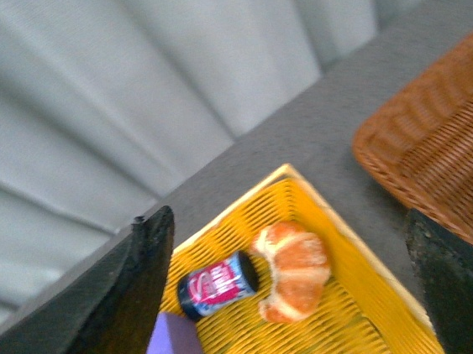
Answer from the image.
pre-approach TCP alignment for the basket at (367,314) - Right by 9.6 cm, down by 21.4 cm.
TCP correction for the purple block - Left by 8.6 cm, down by 24.2 cm.
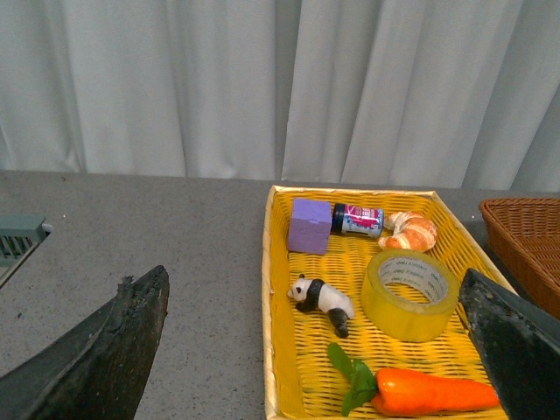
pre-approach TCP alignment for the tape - Right by 13.2 cm, down by 23.2 cm.
